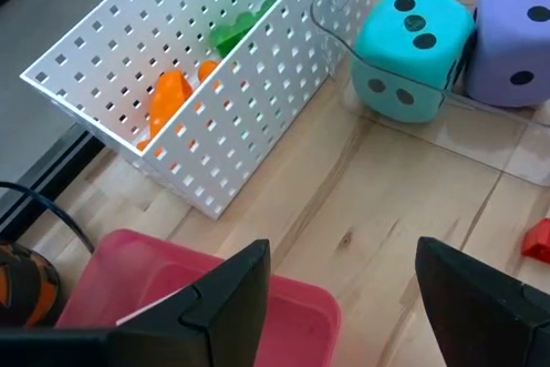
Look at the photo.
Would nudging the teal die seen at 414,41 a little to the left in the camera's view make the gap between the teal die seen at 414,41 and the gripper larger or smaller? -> smaller
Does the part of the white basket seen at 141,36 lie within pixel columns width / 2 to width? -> no
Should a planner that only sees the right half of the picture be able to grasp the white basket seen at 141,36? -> no
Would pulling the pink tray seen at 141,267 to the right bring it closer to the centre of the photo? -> yes
